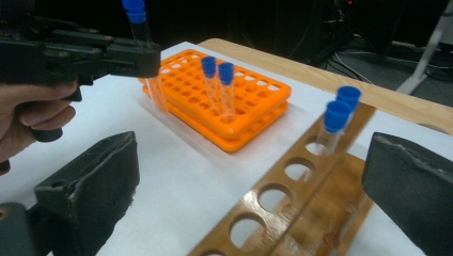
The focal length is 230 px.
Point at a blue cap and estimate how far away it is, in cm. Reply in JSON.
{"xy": [339, 110], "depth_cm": 15.5}
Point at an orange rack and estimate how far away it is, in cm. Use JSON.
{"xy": [262, 93], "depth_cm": 31.8}
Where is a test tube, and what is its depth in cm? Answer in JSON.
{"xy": [225, 66], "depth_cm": 23.3}
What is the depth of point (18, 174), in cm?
31.5
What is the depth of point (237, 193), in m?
0.257
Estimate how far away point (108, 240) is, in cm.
23.3
